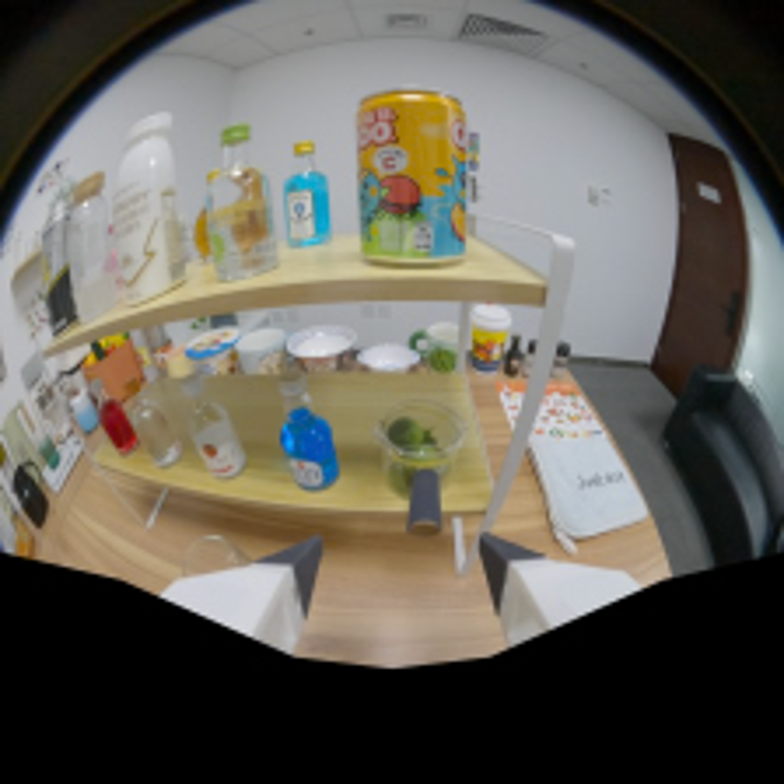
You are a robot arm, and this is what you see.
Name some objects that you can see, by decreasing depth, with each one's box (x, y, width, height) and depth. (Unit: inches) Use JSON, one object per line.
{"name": "white bowl", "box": [357, 343, 63, 28], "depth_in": 26.2}
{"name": "white bowl", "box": [287, 326, 70, 45], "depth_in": 24.0}
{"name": "clear glass bottle", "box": [182, 374, 63, 106], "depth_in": 8.6}
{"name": "clear glass bottle", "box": [130, 392, 52, 77], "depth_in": 8.6}
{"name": "blue glass bottle", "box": [280, 368, 60, 122], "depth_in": 8.2}
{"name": "clear glass bottle", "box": [284, 140, 48, 108], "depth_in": 7.7}
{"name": "two-tier wooden shelf", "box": [46, 234, 504, 280], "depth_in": 5.4}
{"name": "clear glass bottle", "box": [161, 189, 25, 91], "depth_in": 5.1}
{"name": "clear glass bottle", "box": [206, 126, 70, 154], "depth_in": 4.8}
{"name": "yellow beverage can", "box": [357, 88, 112, 178], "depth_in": 3.8}

